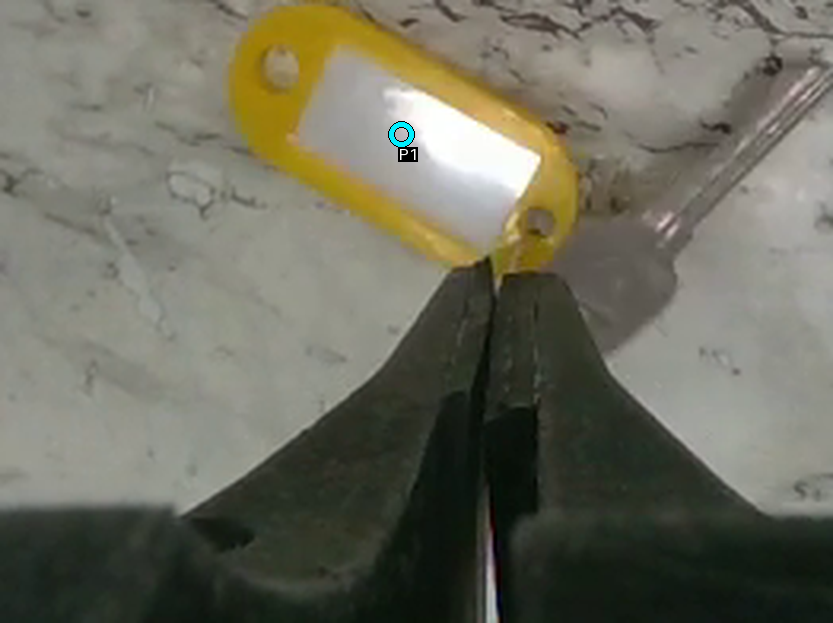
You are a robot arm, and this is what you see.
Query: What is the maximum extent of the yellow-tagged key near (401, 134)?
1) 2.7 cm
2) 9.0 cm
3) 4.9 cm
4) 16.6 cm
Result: 3
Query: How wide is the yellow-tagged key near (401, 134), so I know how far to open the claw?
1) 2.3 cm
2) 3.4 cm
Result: 1
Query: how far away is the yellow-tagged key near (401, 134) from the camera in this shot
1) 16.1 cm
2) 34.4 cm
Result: 1
